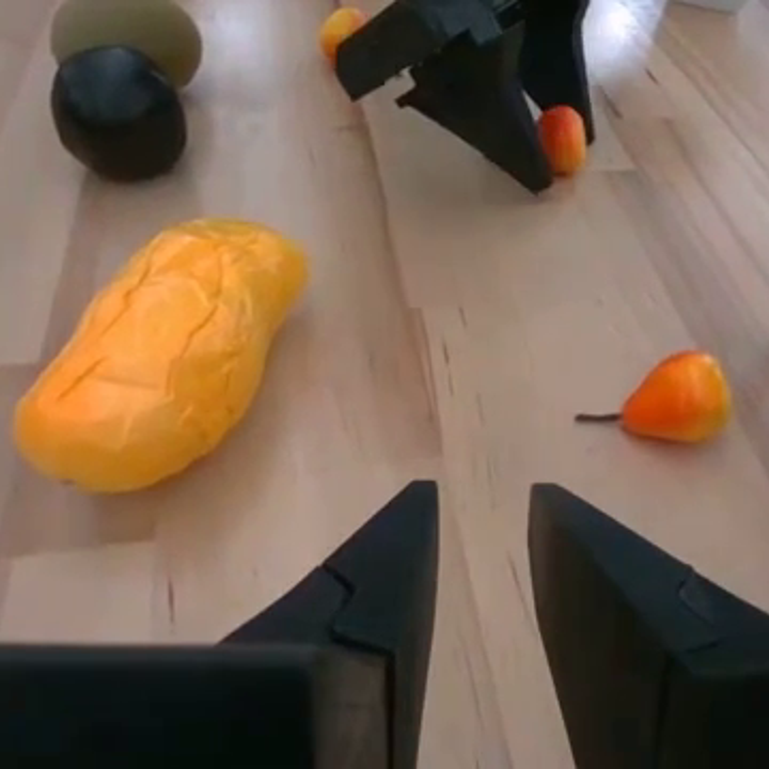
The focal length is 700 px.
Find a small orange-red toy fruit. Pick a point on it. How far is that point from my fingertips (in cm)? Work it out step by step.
Where the fingertips would meet: pixel (498, 507), depth: about 10.9 cm
Small orange-red toy fruit: pixel (560, 120), depth: about 33.9 cm
Ahead = object depth - fingertip depth = 33.9 - 10.9 = 23.0 cm
Right of the fingertips: about 5.3 cm
Down from the fingertips: about -15.0 cm
Distance = sqrt(ahead^2 + right^2 + down^2) = sqrt(23.0^2 + 5.3^2 + (-15.0)^2) = 28.0 cm
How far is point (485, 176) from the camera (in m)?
0.35
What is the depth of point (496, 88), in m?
0.30
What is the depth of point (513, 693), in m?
0.19
